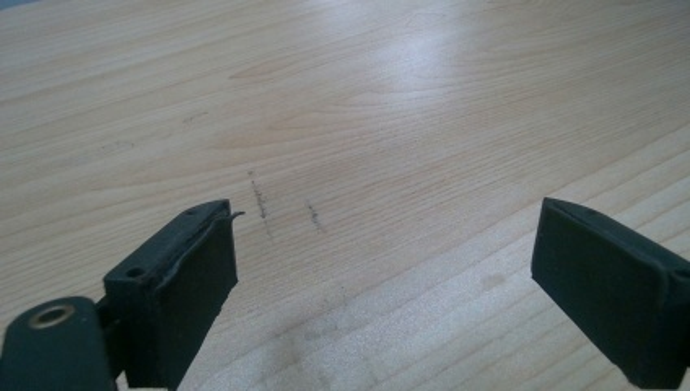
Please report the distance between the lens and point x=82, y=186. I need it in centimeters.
That's 17.6 cm.
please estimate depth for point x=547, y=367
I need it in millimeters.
Its depth is about 120 mm.
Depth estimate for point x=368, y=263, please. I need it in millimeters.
The camera is 145 mm from point x=368, y=263.
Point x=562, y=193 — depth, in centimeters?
Looks like 16.1 cm.
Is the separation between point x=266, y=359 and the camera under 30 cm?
Yep.
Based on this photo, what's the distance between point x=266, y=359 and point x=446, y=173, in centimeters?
I'd say 11.3 cm.
